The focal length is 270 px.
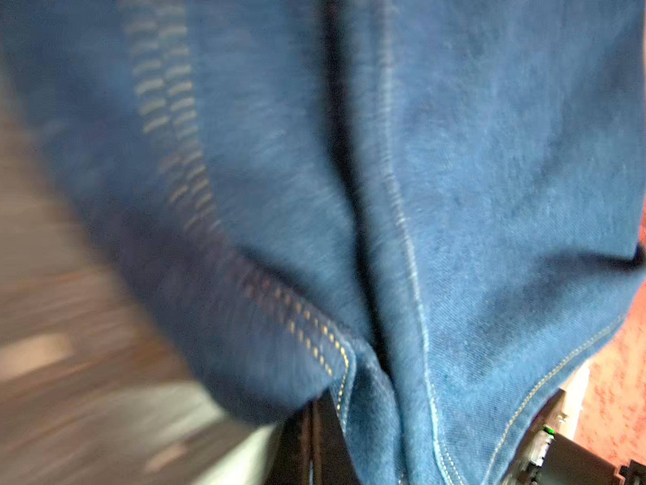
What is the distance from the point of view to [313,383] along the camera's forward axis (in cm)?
8.4

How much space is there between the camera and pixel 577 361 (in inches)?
7.00

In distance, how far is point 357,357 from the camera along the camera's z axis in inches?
3.76

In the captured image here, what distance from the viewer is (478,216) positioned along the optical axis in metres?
0.105

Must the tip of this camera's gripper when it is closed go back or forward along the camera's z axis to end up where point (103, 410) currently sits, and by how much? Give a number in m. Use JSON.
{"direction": "back", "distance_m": 0.031}

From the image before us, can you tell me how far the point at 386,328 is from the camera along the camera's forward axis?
0.098 m

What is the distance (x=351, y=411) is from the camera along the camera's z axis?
4.11 inches

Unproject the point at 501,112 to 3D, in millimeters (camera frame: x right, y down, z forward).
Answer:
(61, -42, 96)

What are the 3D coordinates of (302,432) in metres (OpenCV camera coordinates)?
(-0.005, 0.046, 0.070)

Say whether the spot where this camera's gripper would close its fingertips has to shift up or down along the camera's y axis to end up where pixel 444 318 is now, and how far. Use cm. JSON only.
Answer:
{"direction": "up", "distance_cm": 2.2}

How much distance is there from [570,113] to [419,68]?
9.4cm

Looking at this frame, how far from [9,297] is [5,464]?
0.112 ft

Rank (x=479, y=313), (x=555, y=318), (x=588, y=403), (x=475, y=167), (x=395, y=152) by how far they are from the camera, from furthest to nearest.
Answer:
(x=588, y=403)
(x=555, y=318)
(x=479, y=313)
(x=475, y=167)
(x=395, y=152)

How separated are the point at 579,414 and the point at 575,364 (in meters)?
0.578

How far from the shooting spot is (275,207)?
0.069m

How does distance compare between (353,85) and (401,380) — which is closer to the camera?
(353,85)

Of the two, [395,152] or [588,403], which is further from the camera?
[588,403]

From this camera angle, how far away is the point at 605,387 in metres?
0.528

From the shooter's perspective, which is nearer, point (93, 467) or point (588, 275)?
point (93, 467)

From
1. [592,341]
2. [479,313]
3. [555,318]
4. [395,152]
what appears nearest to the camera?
[395,152]

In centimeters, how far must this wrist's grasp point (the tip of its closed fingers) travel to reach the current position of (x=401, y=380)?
3.7

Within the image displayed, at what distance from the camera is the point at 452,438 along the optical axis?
13.2 cm

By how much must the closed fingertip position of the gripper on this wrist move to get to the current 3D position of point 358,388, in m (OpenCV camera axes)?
(0.018, -0.001, 0.006)

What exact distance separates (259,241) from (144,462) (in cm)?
6.3

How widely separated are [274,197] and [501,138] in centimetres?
8.6

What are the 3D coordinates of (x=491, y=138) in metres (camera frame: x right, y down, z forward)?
(0.058, -0.034, 0.097)

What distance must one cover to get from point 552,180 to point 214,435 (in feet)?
0.536
